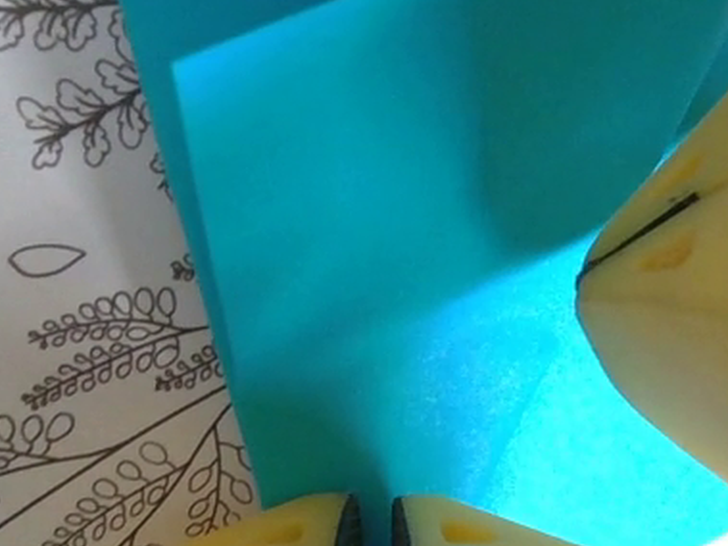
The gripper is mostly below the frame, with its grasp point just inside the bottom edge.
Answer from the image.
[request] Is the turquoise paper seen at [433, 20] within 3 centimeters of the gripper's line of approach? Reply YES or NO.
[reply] NO
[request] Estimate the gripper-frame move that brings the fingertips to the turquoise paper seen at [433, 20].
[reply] right by 0.6 centimeters / up by 5.9 centimeters / forward by 1.8 centimeters
